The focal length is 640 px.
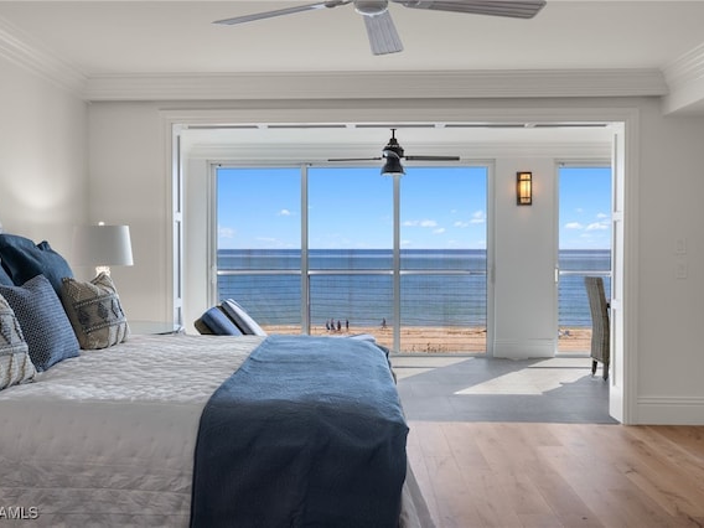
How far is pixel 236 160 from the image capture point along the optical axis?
23.4ft

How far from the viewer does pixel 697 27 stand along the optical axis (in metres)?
3.45

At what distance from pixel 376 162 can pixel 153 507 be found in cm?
573

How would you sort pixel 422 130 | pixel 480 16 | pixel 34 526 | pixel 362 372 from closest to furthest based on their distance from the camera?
pixel 34 526 < pixel 362 372 < pixel 480 16 < pixel 422 130

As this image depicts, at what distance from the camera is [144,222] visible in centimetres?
457

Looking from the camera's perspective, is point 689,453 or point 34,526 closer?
point 34,526

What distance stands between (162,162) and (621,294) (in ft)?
11.1

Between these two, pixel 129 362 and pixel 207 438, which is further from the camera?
pixel 129 362

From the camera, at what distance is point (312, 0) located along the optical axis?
3.14 metres

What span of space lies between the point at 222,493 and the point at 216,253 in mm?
5579

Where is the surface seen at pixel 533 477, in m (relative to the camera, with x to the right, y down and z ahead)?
(0.95, 1.12, 3.34)

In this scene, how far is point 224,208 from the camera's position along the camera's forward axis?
730 cm

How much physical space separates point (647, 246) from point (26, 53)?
416cm

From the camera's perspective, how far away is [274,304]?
7348mm

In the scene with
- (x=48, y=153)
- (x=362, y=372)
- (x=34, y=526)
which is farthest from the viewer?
(x=48, y=153)

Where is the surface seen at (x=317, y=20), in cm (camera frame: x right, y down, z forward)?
(-18, -129, 338)

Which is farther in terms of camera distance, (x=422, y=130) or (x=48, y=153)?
(x=422, y=130)

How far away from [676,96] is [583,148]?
2.98 metres

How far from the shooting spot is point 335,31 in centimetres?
354

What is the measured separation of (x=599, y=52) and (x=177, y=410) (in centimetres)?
331

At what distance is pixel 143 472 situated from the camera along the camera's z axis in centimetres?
193

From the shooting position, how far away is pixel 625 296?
445 cm

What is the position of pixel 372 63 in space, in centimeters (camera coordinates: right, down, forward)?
(13, -131, 418)
